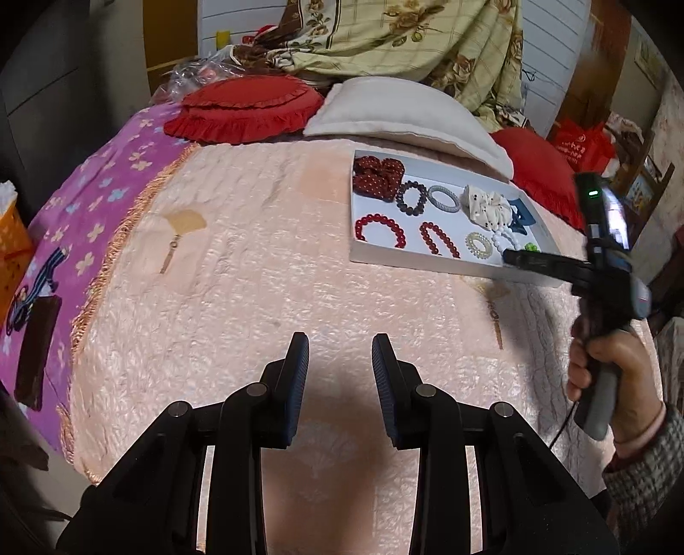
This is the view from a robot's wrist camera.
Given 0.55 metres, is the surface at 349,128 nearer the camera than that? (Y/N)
Y
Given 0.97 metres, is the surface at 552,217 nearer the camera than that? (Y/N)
Y
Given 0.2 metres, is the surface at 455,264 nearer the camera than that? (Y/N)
N
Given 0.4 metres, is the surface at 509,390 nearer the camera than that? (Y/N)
Y
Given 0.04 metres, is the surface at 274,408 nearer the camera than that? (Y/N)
N
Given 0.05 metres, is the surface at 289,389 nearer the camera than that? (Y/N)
N
